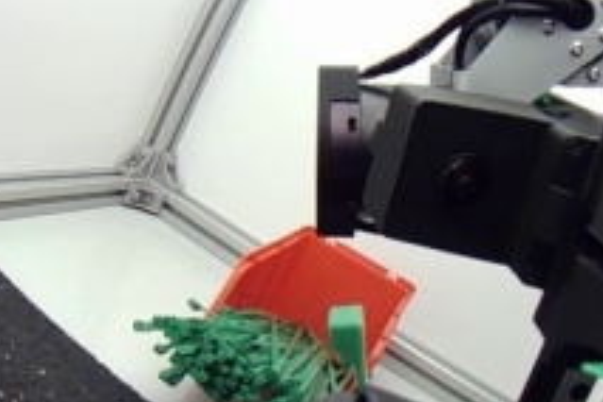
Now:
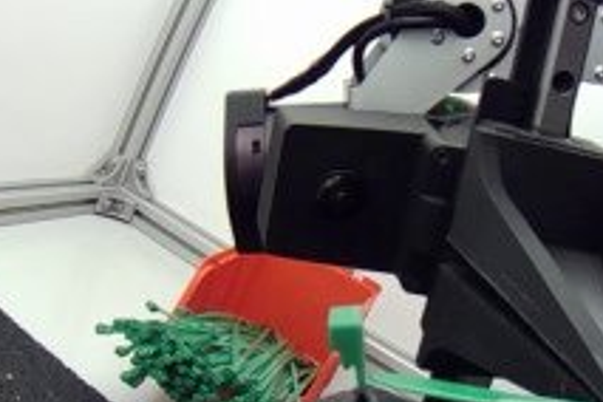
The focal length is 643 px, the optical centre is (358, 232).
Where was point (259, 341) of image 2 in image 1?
[295, 340]
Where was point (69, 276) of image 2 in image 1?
[98, 269]
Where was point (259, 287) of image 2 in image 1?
[291, 285]
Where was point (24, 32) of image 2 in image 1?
[58, 20]
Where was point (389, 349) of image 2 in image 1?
[422, 351]
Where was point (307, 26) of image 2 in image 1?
[343, 22]
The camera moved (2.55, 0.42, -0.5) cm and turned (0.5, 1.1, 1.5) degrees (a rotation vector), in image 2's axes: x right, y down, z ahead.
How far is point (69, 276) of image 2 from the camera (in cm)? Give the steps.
Match in image 1: (98, 269)
Lens distortion: too large to triangulate
Depth ≈ 65.2 cm
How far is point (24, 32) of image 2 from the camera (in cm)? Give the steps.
Match in image 1: (58, 20)
Lens distortion: too large to triangulate
Depth ≈ 61.6 cm
